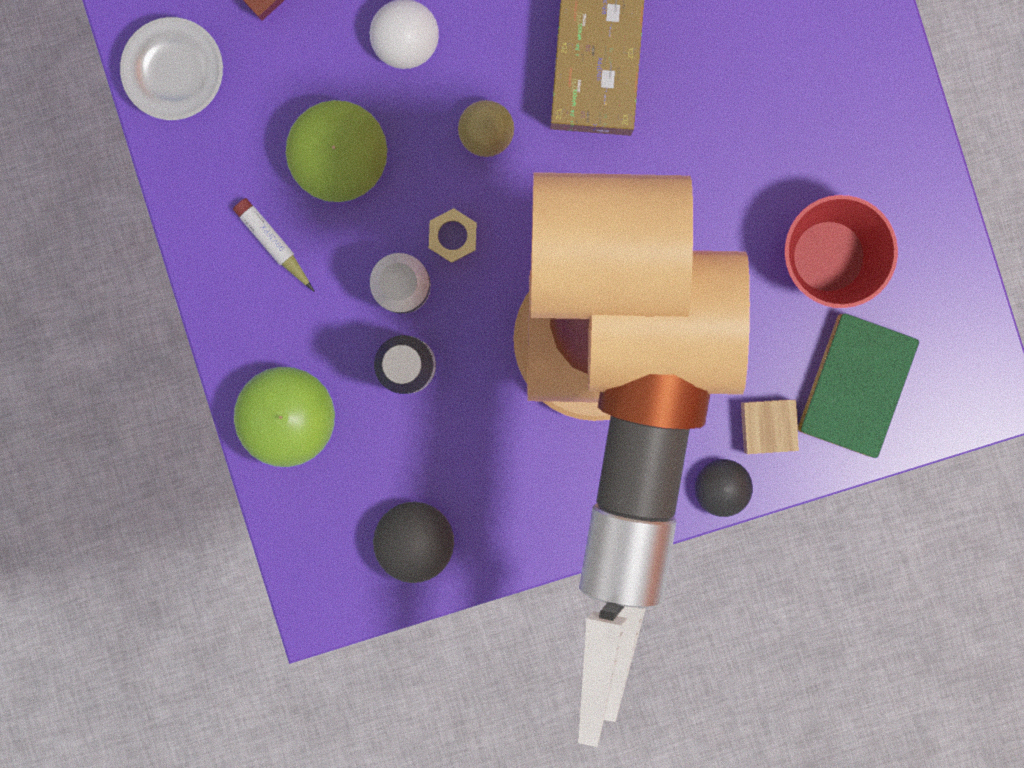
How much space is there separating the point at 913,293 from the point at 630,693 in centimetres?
105.2

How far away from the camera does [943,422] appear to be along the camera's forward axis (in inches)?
110.04

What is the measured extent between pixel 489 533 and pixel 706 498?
0.607 ft

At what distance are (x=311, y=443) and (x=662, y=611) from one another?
1079 mm

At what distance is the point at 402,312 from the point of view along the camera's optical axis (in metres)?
2.74

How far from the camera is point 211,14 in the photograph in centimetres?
279.5

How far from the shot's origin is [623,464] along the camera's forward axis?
2.41 metres

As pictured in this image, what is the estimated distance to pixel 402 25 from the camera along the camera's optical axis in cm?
273.8

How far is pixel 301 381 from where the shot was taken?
2.73m

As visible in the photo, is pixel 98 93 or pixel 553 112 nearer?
pixel 553 112

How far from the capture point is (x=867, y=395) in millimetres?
2757

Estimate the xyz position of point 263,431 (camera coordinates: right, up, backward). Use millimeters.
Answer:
(-201, -38, -2722)

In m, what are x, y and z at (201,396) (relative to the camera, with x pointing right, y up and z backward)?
(-0.345, -0.014, -3.739)

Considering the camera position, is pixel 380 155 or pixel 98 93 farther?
pixel 98 93

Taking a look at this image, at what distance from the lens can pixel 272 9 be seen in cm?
278.3

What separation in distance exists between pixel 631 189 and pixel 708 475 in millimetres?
464
